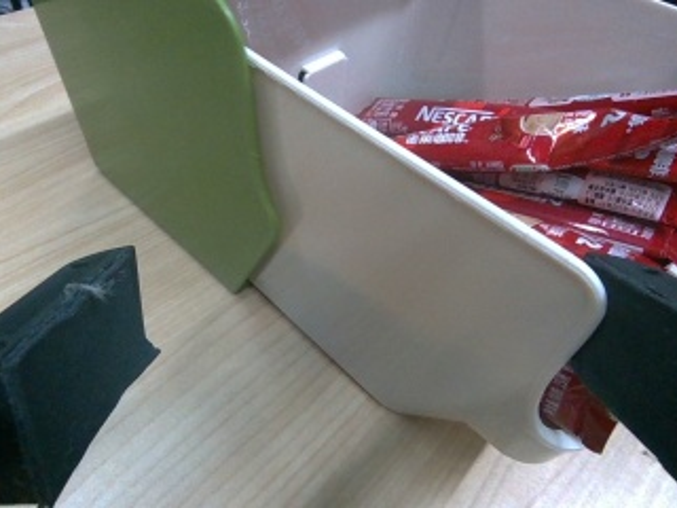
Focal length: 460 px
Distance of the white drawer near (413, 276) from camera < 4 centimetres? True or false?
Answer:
false
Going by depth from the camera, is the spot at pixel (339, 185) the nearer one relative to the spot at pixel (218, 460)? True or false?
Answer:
true
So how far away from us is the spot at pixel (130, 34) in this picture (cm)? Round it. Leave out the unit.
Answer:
14
